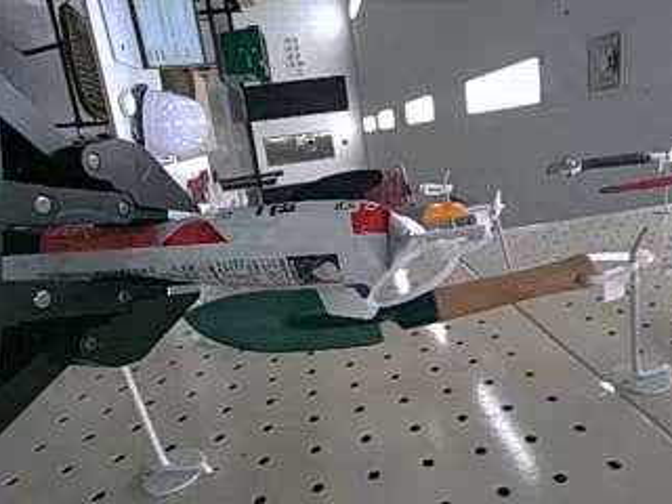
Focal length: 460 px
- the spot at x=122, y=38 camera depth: 152.9 cm
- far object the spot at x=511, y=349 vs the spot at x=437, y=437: the spot at x=511, y=349
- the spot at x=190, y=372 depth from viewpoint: 37.5 cm
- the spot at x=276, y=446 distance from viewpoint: 27.0 cm
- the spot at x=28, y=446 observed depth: 31.6 cm
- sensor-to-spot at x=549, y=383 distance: 28.0 cm
